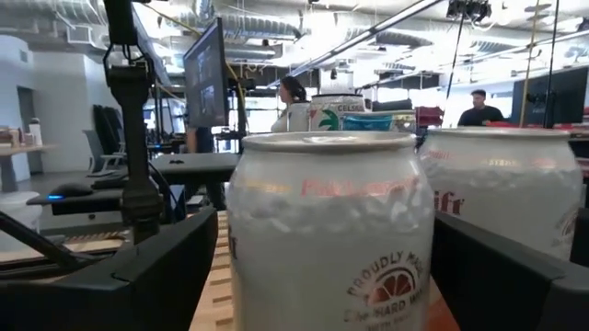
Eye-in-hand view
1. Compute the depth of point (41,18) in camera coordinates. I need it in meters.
3.949 m.
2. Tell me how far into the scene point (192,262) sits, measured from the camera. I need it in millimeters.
85 mm.
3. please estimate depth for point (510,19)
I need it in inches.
178.6 in.
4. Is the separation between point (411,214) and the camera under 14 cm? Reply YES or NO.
YES.
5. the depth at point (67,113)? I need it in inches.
188.8 in.
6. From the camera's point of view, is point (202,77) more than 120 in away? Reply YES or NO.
NO.
